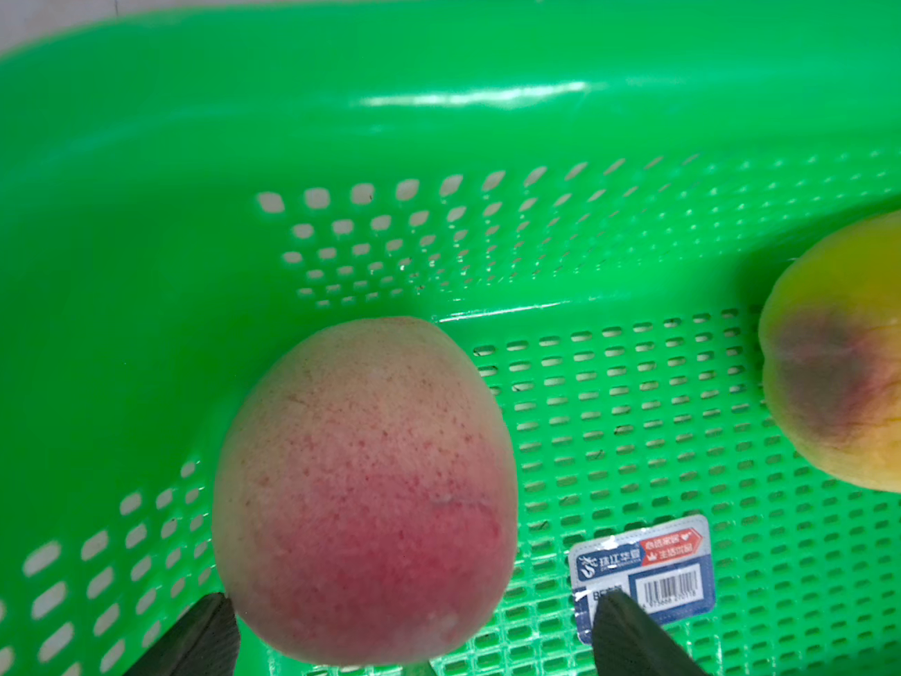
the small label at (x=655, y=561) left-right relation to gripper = right
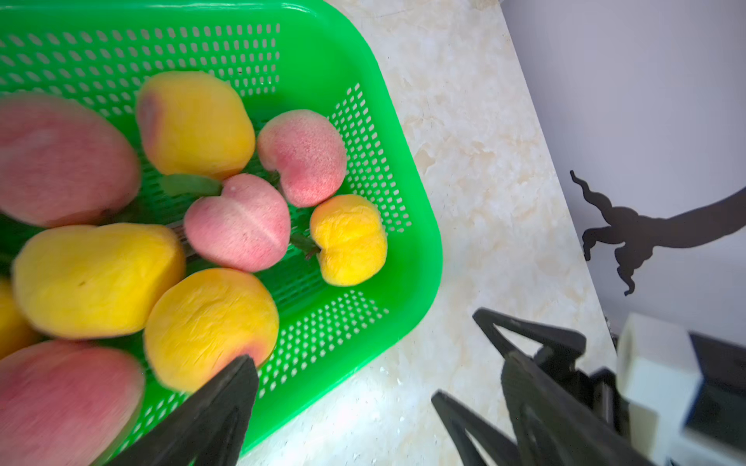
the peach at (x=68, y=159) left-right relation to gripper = left
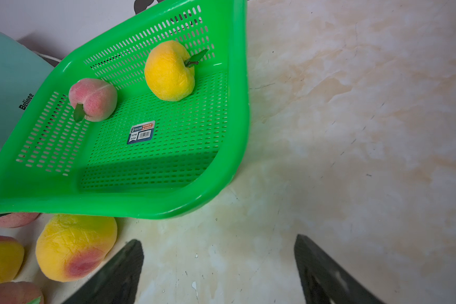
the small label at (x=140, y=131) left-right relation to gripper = left
